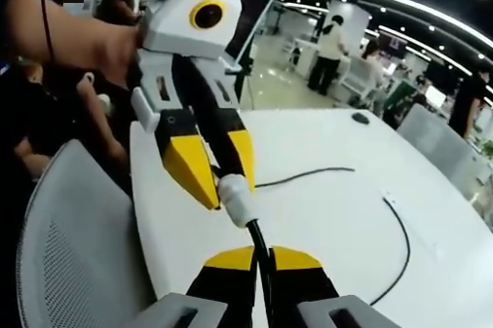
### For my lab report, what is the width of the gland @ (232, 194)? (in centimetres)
2.0

